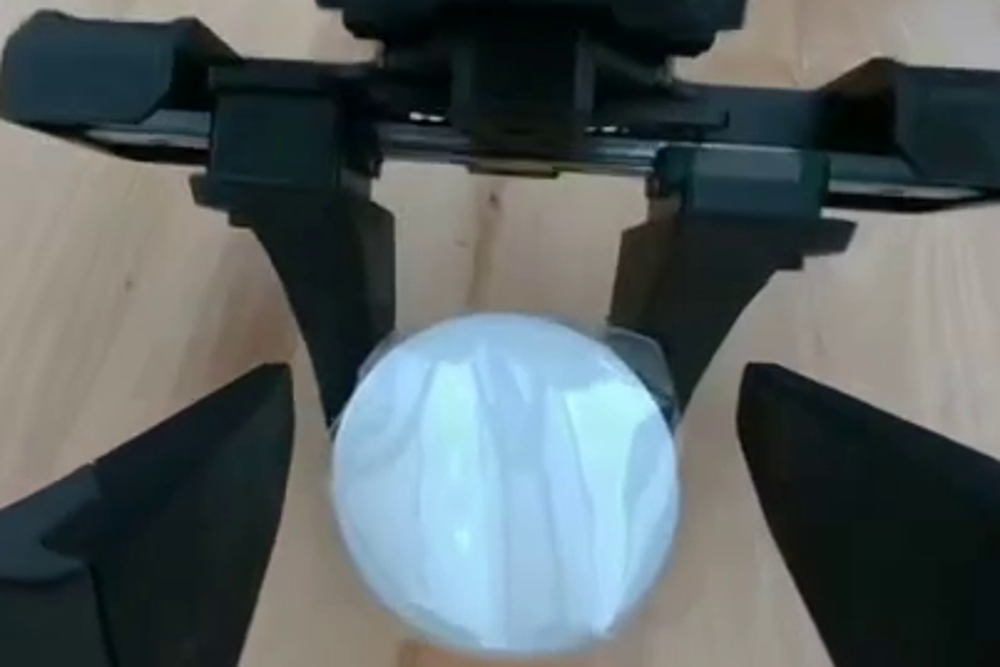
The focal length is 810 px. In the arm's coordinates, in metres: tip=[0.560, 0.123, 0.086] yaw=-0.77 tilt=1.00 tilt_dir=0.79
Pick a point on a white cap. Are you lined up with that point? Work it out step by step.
White cap: pixel (508, 491)
Going straight down, the gripper lands at: (513, 394)
Error right in the picture ≈ -0.002 m
Error up in the picture ≈ -0.016 m
Picture right, in the arm's axes = (cos(yaw), sin(yaw)) = (cos(-0.77), sin(-0.77)) = (0.718, -0.696)
Picture up, in the arm's axes = (-sin(yaw), cos(yaw)) = (0.696, 0.718)
Move = error right * picture right + error up * picture up = -0.002 * (0.718, -0.696) + (-0.016) * (0.696, 0.718) = (-0.013, -0.010) m
Goal = tip + move = (0.560, 0.123) + (-0.013, -0.010) = (0.547, 0.113) m
Distance to move = sqrt((-0.013)^2 + (-0.010)^2) = 0.016 m
Lined up (within 0.02 m)? 0.016 < 0.02, so yes
